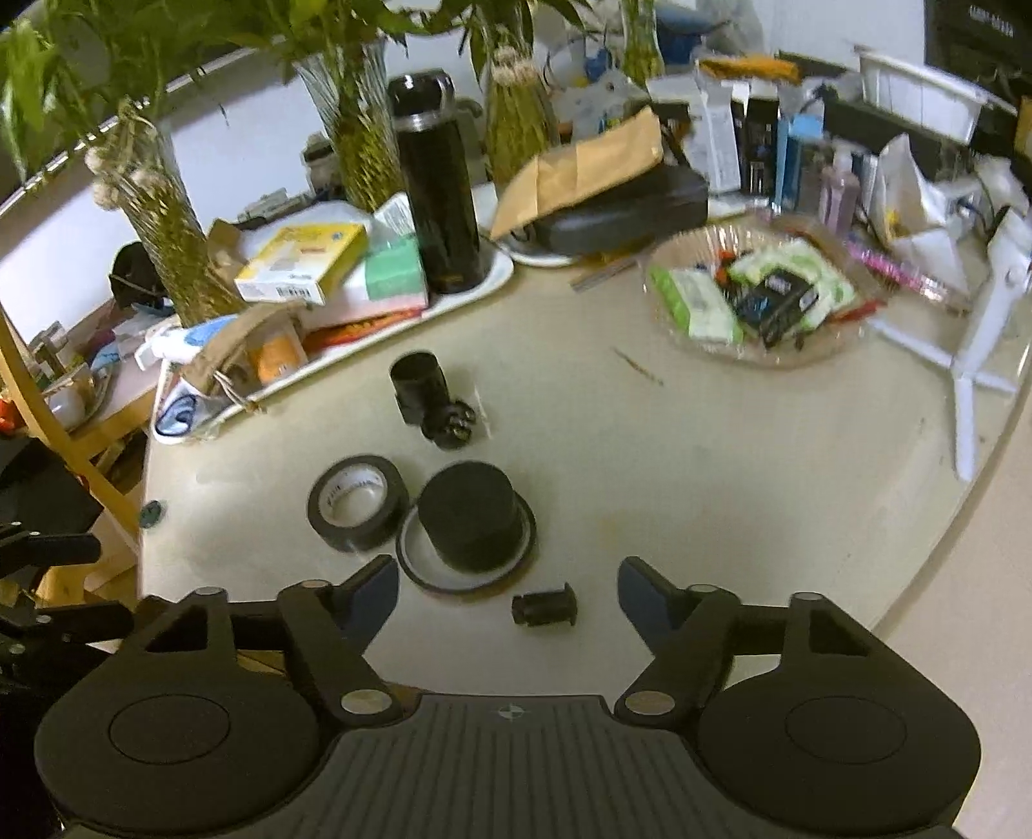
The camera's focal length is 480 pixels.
Operator: Relative to the photo, should the black tube be pushed down or up so it arrives at the black cylinder?
Robot: down
Operator: So in this shot, is the black tape roll right or left of the small black plug?
Robot: left
Operator: Picture-wise, is the black tape roll up or down from the black tube?
Robot: down
Operator: Seen from the camera, does the tall black flask have to move closer or farther to get over to the small black plug?
Robot: closer
